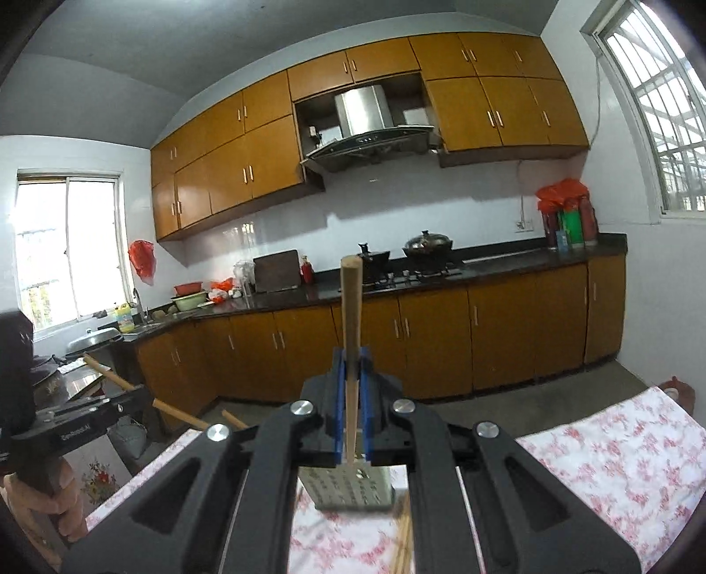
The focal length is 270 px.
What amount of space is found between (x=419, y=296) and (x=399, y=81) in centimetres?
146.8

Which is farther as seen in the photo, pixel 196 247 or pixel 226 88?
pixel 196 247

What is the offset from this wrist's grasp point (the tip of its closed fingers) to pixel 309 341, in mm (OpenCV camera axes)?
(-251, 291, 1487)

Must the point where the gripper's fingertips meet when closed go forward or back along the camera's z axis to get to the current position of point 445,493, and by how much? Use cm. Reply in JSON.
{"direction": "back", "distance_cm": 8.3}

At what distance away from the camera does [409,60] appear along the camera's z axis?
1.320 m

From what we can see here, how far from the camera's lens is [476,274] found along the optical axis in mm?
1346

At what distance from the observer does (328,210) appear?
204.2 cm

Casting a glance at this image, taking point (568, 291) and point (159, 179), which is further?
point (159, 179)

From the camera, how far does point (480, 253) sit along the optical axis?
71.15 inches

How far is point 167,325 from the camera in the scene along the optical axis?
159.0cm

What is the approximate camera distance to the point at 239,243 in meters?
2.289

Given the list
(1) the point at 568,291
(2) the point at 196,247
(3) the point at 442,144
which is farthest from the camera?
(2) the point at 196,247

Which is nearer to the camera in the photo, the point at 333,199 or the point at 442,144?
the point at 442,144

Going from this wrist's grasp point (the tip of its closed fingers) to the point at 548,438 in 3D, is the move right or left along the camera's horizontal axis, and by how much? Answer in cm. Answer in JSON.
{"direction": "right", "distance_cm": 37.9}

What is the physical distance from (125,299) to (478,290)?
2745 mm

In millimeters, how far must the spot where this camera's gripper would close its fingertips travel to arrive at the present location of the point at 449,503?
89

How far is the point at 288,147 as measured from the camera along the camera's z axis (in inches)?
64.09

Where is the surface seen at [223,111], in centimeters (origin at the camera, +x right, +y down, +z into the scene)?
(-103.4, -143.8, 168.3)

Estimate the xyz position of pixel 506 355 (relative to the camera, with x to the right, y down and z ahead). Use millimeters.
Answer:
(904, 393, 1355)

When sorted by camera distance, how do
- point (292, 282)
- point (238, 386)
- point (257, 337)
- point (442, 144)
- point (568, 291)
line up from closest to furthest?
point (568, 291), point (442, 144), point (257, 337), point (238, 386), point (292, 282)

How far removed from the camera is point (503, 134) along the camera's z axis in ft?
4.272

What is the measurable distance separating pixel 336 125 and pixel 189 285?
1.885 metres

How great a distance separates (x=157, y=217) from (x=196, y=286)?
78.5cm

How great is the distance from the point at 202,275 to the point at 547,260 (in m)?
2.910

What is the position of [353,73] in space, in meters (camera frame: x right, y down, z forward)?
(0.018, -1.468, 1.427)

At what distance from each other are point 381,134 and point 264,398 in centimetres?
193.6

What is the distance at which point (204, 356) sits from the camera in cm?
188.4
